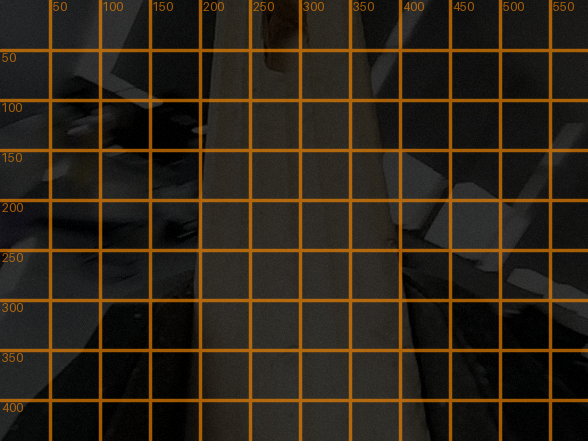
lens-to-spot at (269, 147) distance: 10 cm
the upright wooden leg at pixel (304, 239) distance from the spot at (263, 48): 5 cm
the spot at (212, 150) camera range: 10 cm
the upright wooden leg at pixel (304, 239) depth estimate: 8 cm
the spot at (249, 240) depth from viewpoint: 9 cm
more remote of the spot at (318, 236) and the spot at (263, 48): the spot at (263, 48)
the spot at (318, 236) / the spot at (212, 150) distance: 3 cm
